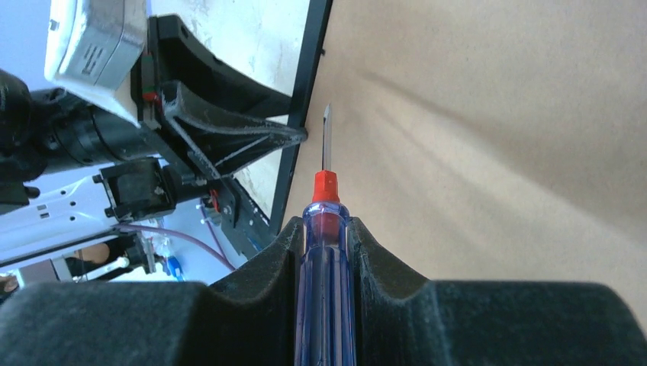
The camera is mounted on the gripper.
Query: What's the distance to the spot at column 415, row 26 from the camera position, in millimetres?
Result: I'd estimate 185 mm.
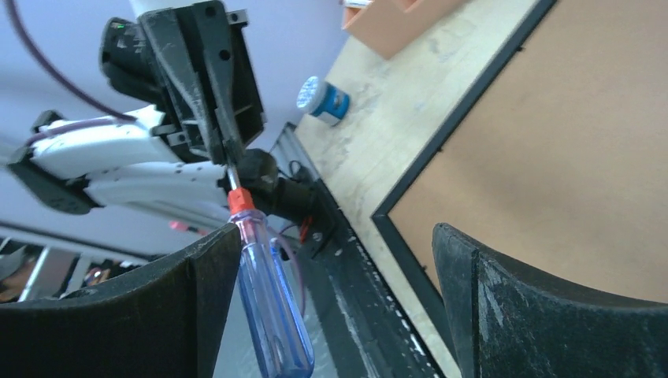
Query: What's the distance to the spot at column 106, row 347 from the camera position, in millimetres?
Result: I'd estimate 63 mm.
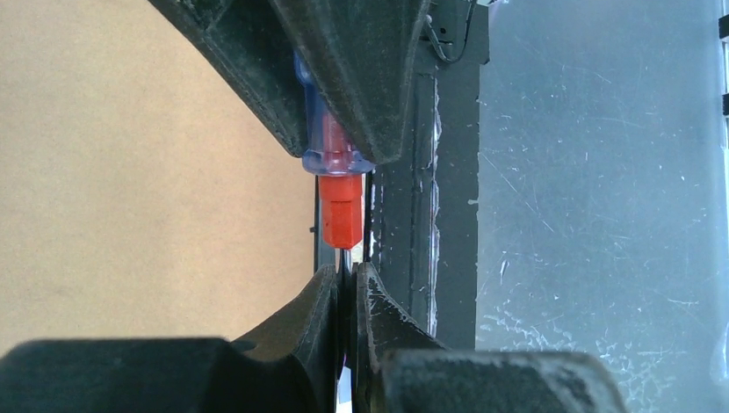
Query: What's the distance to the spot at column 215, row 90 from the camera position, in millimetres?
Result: I'd estimate 295 mm.
